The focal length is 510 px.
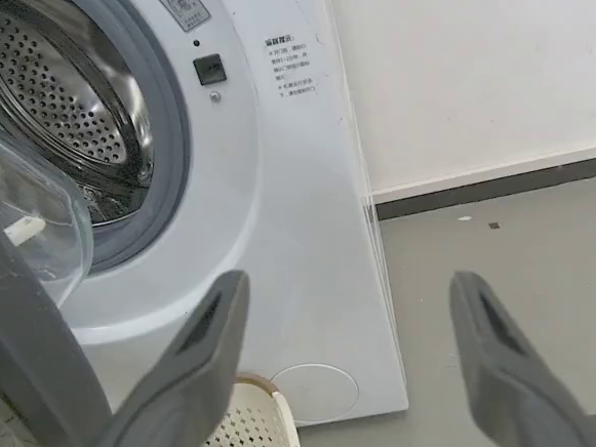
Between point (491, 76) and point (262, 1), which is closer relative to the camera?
point (262, 1)

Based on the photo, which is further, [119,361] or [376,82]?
[376,82]

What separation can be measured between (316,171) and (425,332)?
417mm

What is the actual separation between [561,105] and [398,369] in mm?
638

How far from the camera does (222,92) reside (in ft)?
1.446

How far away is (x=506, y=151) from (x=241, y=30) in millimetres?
724

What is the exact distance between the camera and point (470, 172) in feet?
3.253

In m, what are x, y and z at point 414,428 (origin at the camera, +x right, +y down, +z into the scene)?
(0.151, 0.266, 0.625)

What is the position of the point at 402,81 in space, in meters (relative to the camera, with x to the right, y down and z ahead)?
(0.190, -0.256, 0.914)

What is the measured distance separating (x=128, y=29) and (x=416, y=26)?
1.937 ft

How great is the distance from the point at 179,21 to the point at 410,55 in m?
0.575

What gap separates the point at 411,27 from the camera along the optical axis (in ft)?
2.847

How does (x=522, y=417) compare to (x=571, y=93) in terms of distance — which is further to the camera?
(x=571, y=93)

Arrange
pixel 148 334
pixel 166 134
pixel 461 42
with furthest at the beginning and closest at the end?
pixel 461 42, pixel 148 334, pixel 166 134

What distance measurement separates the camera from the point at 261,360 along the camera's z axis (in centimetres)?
57.7

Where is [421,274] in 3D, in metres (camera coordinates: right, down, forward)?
(0.222, 0.092, 0.886)

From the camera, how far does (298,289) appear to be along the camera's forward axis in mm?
523

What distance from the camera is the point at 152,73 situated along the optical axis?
43.5 centimetres

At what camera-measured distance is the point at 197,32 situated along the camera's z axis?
0.418 metres

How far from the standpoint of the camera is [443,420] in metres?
0.621

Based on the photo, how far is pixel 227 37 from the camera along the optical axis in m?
0.416

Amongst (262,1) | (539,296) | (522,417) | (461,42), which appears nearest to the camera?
(522,417)

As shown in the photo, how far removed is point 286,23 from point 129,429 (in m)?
0.367
